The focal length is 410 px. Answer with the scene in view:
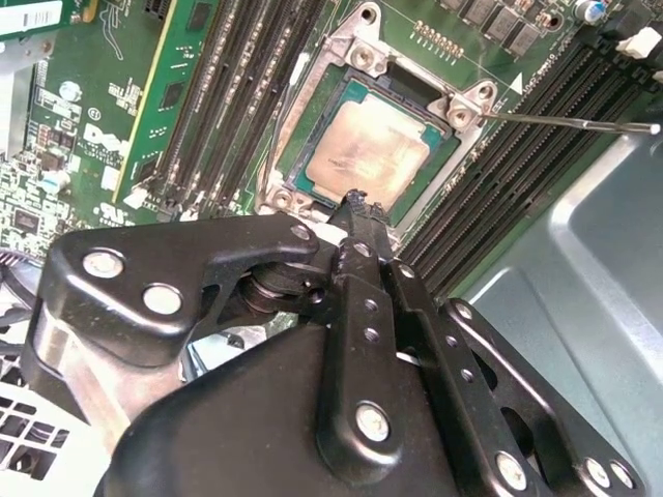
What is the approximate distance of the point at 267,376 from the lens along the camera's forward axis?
68mm

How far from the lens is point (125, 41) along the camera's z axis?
15.7 cm

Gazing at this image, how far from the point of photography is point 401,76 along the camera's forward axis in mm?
161

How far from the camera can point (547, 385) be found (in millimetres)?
103

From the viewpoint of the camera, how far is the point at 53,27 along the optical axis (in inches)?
4.99

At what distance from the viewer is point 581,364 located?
0.15 m

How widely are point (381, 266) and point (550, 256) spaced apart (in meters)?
0.10

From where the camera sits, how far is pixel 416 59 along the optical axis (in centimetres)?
15.9

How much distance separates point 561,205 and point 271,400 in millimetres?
179

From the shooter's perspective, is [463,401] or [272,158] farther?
[272,158]

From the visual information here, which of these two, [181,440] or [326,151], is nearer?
[181,440]

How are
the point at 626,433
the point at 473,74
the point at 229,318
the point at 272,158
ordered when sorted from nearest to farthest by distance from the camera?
the point at 229,318 → the point at 626,433 → the point at 473,74 → the point at 272,158

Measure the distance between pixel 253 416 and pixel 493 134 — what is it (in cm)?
15.8

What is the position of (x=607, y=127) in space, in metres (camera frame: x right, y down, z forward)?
(0.117, -0.050, 0.171)

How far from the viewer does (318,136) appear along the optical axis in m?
0.17

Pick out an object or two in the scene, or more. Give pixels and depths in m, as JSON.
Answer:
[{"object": "thin locking lever", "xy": [571, 120], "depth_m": 0.169}, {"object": "cpu", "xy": [368, 150], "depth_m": 0.173}]

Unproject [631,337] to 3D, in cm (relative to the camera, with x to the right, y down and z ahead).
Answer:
(10.4, 3.1, 14.0)
